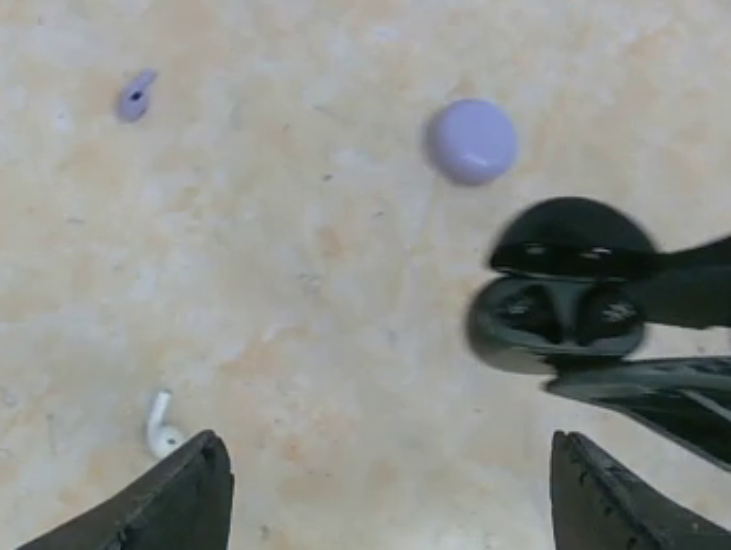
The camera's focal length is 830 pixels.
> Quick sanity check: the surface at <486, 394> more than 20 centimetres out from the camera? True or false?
true
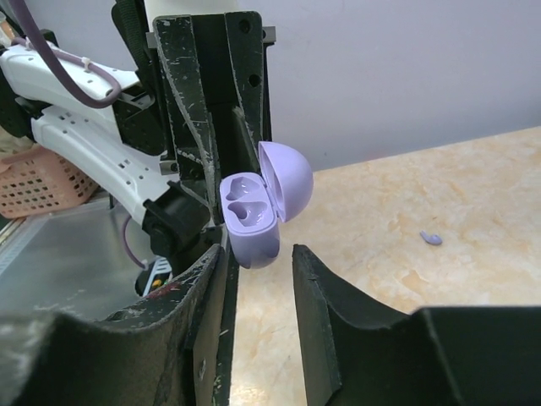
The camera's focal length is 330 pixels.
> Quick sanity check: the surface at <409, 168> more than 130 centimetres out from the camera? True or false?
false
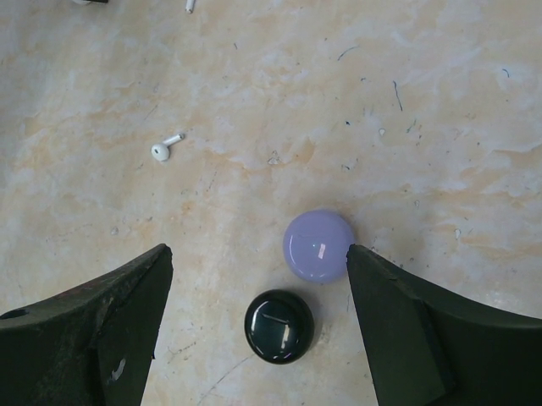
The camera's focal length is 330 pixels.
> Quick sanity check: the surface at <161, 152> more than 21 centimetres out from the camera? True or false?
true
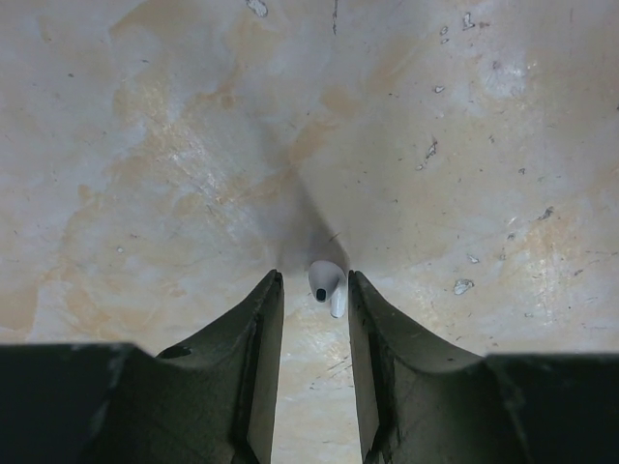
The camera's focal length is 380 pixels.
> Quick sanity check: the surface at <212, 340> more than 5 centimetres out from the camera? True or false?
true
